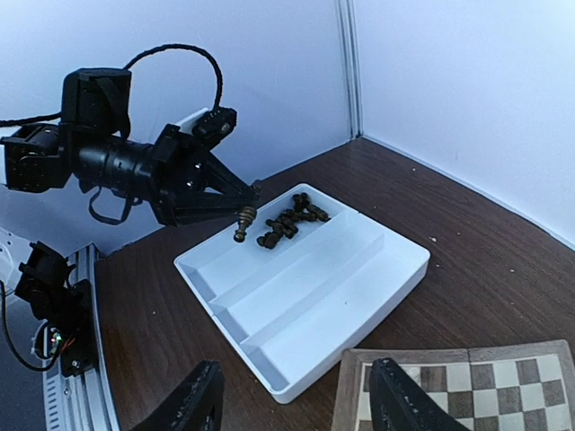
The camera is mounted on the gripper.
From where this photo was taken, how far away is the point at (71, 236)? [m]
about 0.539 meters

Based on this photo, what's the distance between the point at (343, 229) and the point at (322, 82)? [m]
about 0.408 meters

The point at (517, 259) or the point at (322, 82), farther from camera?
the point at (322, 82)

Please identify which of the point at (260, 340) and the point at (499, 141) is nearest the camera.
the point at (260, 340)

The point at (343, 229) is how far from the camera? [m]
about 0.496 meters

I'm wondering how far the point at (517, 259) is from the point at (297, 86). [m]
about 0.580 meters

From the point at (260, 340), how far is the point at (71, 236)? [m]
about 0.490 meters

